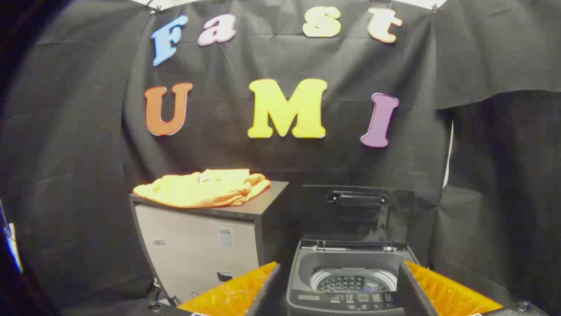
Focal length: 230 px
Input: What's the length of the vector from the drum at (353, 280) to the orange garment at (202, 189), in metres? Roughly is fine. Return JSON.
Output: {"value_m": 0.62}
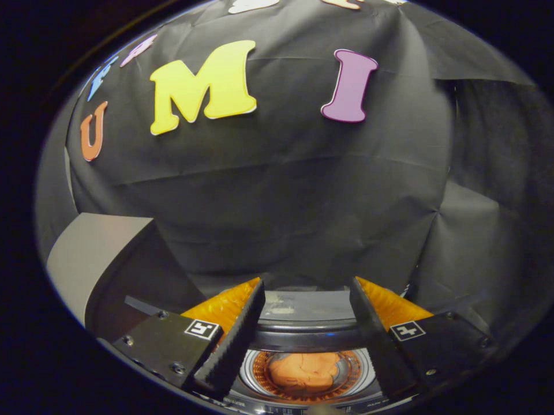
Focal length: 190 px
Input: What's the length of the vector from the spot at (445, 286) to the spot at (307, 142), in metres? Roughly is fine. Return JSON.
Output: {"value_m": 0.73}
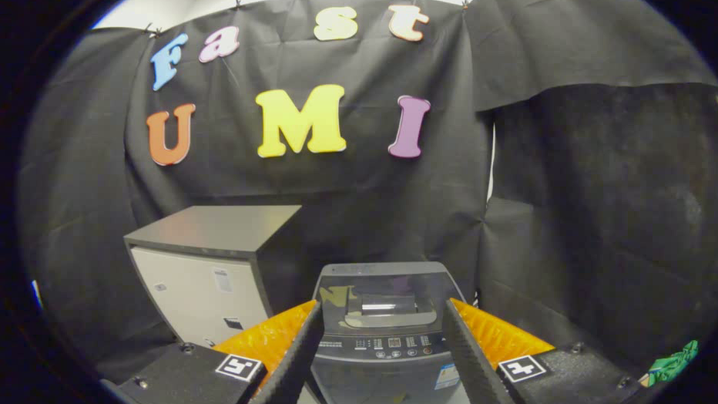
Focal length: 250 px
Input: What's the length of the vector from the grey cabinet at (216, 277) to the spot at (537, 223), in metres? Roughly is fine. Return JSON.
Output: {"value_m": 0.93}
